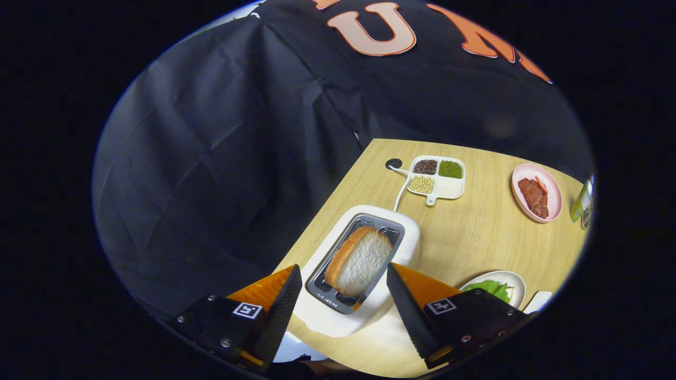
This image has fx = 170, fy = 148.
Prompt: Work out which of the light wooden table at pixel column 475, row 237 and point column 373, row 304 is closer to the camera.
Response: Point column 373, row 304, I think.

Prompt: Between point column 312, row 149 and the white divided tray at pixel column 449, row 188, what's closest to the camera?
Response: The white divided tray at pixel column 449, row 188 is closer.

Prompt: Give the range difference of point column 262, row 264 relative to point column 364, row 325. Answer in cm.
Response: About 65.5 cm.

